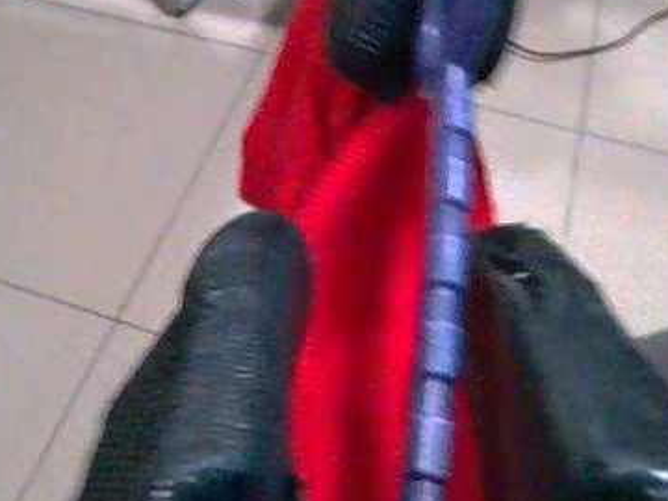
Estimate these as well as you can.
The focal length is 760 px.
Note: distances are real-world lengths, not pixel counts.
Point x=600, y=130 and point x=475, y=269 are 119cm apart.
The Euclidean distance from point x=622, y=442 to point x=147, y=418 measures 4cm.
The depth of point x=147, y=418 is 6cm.
